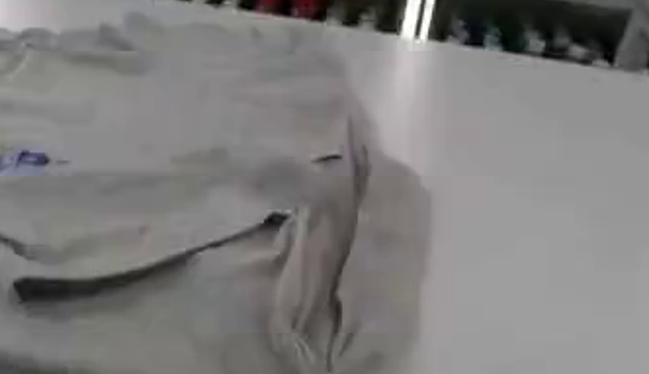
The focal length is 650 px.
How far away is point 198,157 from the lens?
1.206 feet

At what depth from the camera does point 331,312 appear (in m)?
0.280

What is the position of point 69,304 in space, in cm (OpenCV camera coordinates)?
(-10.5, 4.8, 25.8)

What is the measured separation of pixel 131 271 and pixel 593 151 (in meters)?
0.336

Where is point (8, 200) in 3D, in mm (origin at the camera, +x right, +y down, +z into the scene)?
(-153, 7, 309)

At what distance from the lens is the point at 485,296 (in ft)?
1.000

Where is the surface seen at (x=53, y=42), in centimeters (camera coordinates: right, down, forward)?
(-20.9, -11.0, 50.8)

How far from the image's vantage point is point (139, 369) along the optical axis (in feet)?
0.761

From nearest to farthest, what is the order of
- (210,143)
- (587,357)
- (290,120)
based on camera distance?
1. (587,357)
2. (210,143)
3. (290,120)

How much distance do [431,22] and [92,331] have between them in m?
1.133

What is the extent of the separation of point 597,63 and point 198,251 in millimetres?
1254

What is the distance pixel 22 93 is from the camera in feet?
1.395

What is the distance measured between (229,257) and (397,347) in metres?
0.086

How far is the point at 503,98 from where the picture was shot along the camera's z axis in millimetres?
528

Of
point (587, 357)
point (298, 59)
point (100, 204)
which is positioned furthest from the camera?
point (298, 59)

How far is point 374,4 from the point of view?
4.986 ft

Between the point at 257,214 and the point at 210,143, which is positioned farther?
the point at 210,143

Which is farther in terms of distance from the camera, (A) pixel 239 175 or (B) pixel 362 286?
(A) pixel 239 175

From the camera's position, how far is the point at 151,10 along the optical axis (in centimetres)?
61.5

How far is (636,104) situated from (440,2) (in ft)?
2.485

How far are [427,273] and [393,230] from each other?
35mm

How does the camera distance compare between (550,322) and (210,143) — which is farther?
(210,143)

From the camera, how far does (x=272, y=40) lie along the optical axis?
1.856 ft
